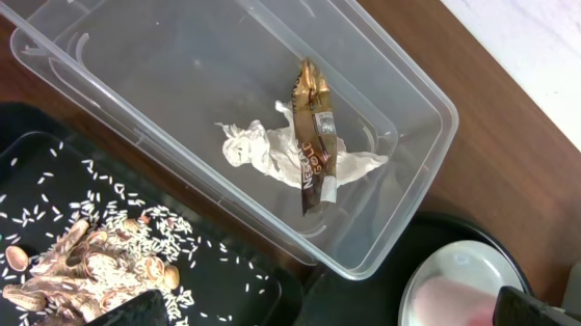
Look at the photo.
L/R offset to the tray near [47, 150]:
Left by 227 mm.
the tray near [47, 150] distance to camera:
264 mm.
